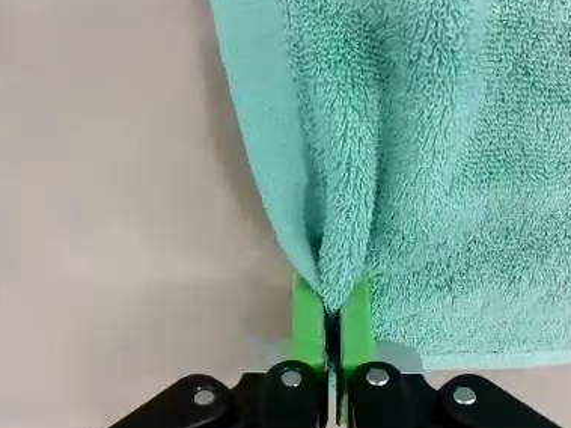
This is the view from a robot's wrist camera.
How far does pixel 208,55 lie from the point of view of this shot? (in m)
0.131 m
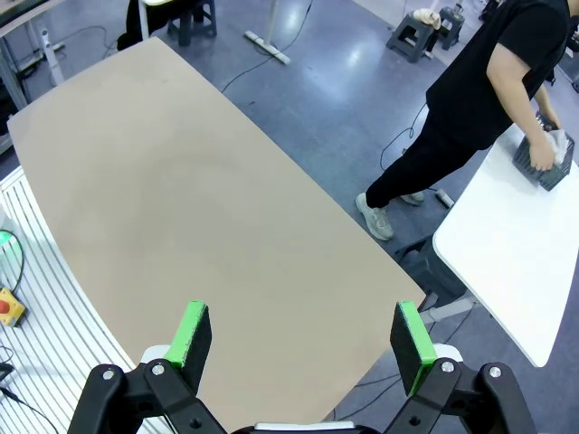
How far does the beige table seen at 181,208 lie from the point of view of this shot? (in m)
0.725 m
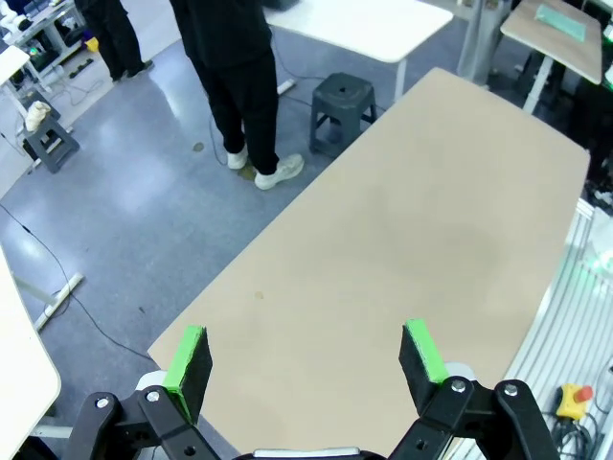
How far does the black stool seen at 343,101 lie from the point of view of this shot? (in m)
1.651 m
